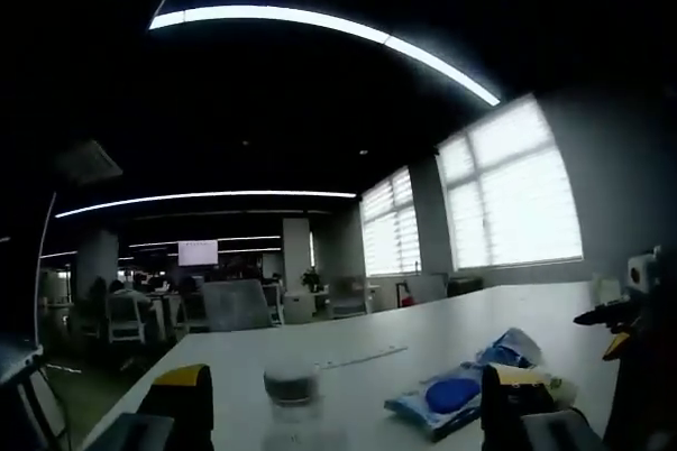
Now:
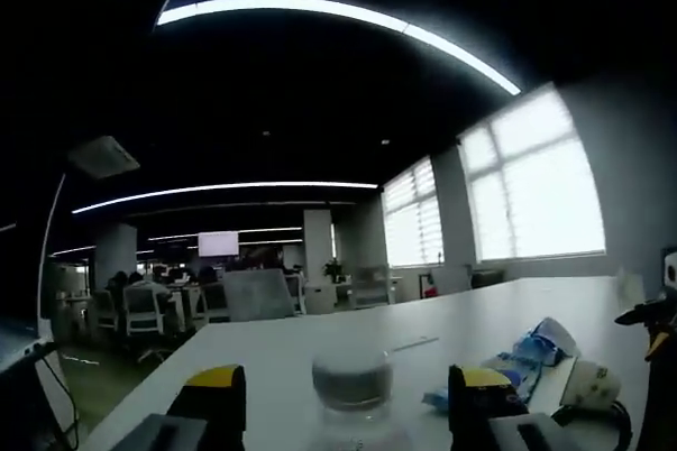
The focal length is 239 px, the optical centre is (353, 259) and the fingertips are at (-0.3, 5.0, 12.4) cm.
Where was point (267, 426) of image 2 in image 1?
[240, 429]
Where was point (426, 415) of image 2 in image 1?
[385, 420]
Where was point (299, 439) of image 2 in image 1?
[260, 435]
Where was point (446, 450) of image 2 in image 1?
out of view
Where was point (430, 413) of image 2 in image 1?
[389, 418]
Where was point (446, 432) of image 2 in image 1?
[402, 435]
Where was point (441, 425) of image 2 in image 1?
[398, 429]
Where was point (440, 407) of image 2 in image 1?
[400, 413]
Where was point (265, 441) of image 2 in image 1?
[237, 441]
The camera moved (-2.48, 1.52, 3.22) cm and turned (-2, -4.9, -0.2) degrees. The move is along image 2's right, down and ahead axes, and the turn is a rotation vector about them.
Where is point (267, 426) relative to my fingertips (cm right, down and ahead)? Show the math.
Same point in image 1: (240, 429)
Lens distortion: too large to triangulate
Estimated depth ≈ 25.6 cm
Right of the camera ≈ -12.0 cm
Down from the camera ≈ 23.4 cm
Offset = (right, down, depth) - fingertips = (-12.0, 23.4, 25.6) - (-0.3, 5.0, 12.4) = (-11.7, 18.4, 13.2) cm
Between the fingers? no
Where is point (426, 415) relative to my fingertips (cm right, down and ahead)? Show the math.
Same point in image 1: (385, 420)
Lens distortion: too large to triangulate
Estimated depth ≈ 26.7 cm
Right of the camera ≈ 10.0 cm
Down from the camera ≈ 21.6 cm
Offset = (right, down, depth) - fingertips = (10.0, 21.6, 26.7) - (-0.3, 5.0, 12.4) = (10.3, 16.6, 14.3) cm
Between the fingers? no
